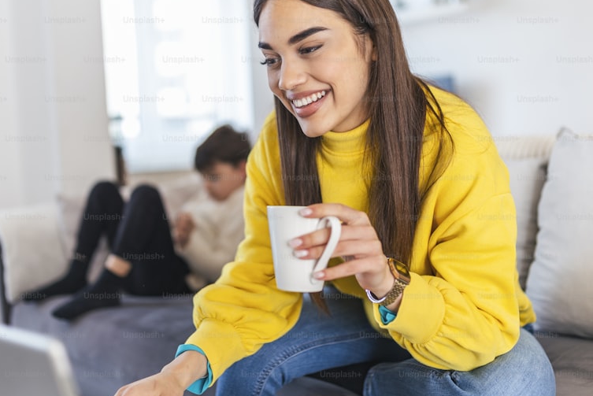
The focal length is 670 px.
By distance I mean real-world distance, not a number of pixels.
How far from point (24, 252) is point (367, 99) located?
162cm

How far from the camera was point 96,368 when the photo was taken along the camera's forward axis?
6.15ft

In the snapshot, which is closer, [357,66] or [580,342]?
[357,66]

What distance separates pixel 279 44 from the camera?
1019 millimetres

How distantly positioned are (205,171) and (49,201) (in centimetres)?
88

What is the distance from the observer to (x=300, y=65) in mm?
1018

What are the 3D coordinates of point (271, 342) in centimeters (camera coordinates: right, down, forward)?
(-5, 26, 122)

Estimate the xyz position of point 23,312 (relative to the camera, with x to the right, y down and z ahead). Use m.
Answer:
(-0.94, 0.39, 2.26)

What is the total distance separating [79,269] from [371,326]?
4.45ft

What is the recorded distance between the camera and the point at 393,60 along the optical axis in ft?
3.54

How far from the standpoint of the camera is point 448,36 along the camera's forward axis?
386cm

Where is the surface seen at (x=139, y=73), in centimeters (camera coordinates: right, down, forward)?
(-93, -74, 393)

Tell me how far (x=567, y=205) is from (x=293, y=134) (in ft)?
2.31

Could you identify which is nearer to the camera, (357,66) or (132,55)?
(357,66)

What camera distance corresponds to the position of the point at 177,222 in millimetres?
2439

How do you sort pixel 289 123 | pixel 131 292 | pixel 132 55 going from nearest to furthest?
pixel 289 123
pixel 131 292
pixel 132 55

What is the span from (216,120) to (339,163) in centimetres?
327

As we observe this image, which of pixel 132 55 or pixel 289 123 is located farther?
pixel 132 55

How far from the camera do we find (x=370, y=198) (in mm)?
1127

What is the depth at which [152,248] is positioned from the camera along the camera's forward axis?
226 cm

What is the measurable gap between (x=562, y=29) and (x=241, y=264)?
2.80 metres

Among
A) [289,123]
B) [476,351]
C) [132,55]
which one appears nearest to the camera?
[476,351]

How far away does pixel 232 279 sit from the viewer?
119 cm
